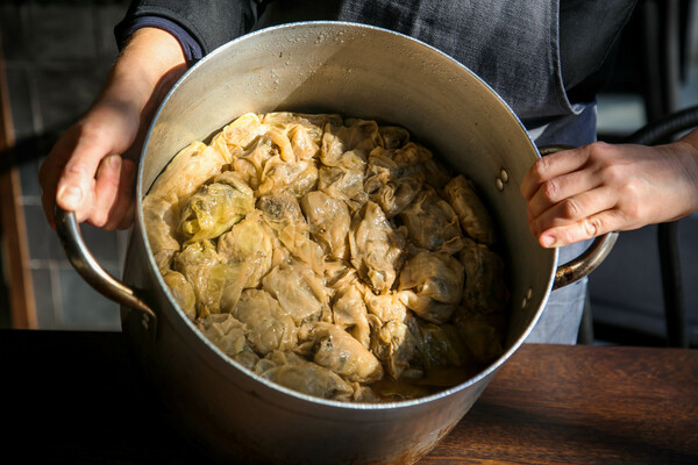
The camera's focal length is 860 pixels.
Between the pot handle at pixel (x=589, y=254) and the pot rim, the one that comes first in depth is the pot rim.
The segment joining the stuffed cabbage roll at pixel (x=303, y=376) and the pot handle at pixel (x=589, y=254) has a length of 28.2 centimeters.
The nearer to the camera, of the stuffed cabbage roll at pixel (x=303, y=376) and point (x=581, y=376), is the stuffed cabbage roll at pixel (x=303, y=376).
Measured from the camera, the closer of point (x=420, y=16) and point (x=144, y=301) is point (x=144, y=301).
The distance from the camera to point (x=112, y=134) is 75.7 centimeters.
